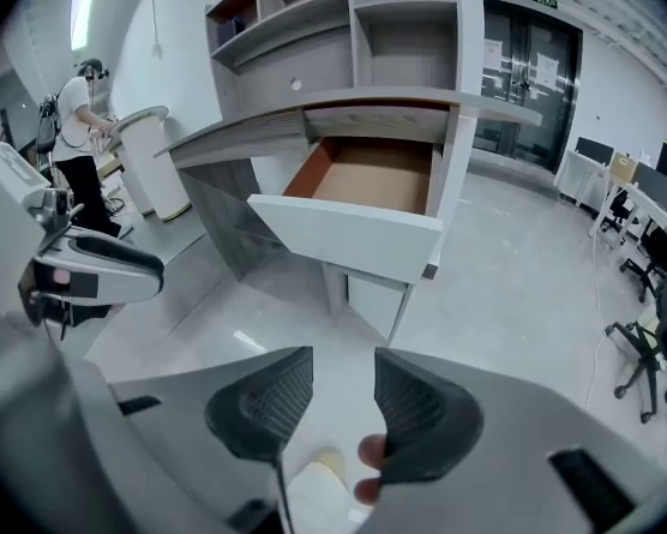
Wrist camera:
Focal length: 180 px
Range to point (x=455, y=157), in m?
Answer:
0.458 m
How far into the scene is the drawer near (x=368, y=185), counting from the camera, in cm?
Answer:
25.8 cm
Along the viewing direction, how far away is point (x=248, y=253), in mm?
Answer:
941 mm
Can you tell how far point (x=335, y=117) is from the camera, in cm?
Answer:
21.1 cm
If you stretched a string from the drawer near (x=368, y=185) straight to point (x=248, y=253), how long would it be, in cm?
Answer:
85.8 cm
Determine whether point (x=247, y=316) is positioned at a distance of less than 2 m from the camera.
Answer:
yes
